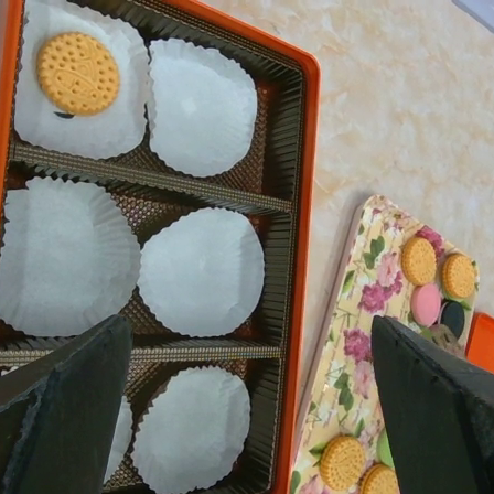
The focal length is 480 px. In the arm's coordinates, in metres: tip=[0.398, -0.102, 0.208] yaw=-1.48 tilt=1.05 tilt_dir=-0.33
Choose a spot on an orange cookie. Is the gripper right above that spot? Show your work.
Orange cookie: pixel (77, 68)
Spot straight below the gripper: (80, 304)
Gap right in the picture ≈ -0.008 m
Gap up in the picture ≈ 0.142 m
Picture right, in the arm's axes = (cos(yaw), sin(yaw)) = (cos(-1.48), sin(-1.48)) = (0.091, -0.996)
Picture up, in the arm's axes = (-sin(yaw), cos(yaw)) = (0.996, 0.091)
Move = gap right × picture right + gap up × picture up = -0.008 × (0.091, -0.996) + 0.142 × (0.996, 0.091) = (0.141, 0.021) m
Goal = tip + move = (0.398, -0.102) + (0.141, 0.021) = (0.539, -0.081) m
Length of the move = √(0.141² + 0.021²) = 0.143 m
Lined up (within 0.02 m)? 0.143 ≥ 0.02, so no
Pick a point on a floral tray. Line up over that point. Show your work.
Floral tray: pixel (340, 410)
Spot straight below the gripper: (80, 304)
Gap right in the picture ≈ 0.238 m
Gap up in the picture ≈ -0.103 m
Picture right, in the arm's axes = (cos(yaw), sin(yaw)) = (cos(-1.48), sin(-1.48)) = (0.091, -0.996)
Picture up, in the arm's axes = (-sin(yaw), cos(yaw)) = (0.996, 0.091)
Move = gap right × picture right + gap up × picture up = 0.238 × (0.091, -0.996) + (-0.103) × (0.996, 0.091) = (-0.081, -0.246) m
Goal = tip + move = (0.398, -0.102) + (-0.081, -0.246) = (0.317, -0.348) m
Length of the move = √((-0.081)² + (-0.246)²) = 0.259 m
Lined up to begin with (within 0.02 m)? 0.259 ≥ 0.02, so no
